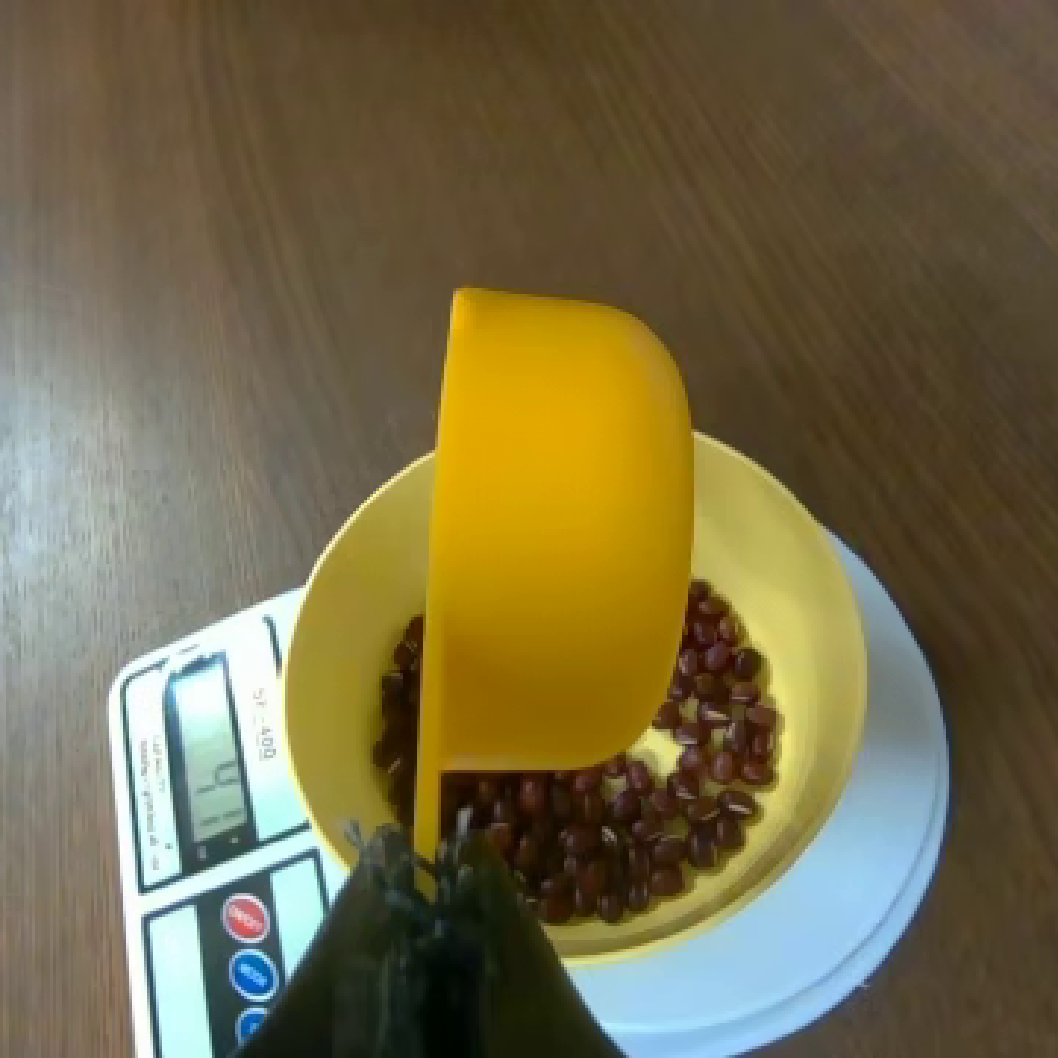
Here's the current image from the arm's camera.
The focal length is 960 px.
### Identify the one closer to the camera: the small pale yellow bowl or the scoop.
the scoop

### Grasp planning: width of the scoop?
2.8 centimeters

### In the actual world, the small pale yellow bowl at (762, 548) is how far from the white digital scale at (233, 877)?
16.2 centimeters

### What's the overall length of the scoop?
5.6 centimeters

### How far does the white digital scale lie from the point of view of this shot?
25.7 centimeters

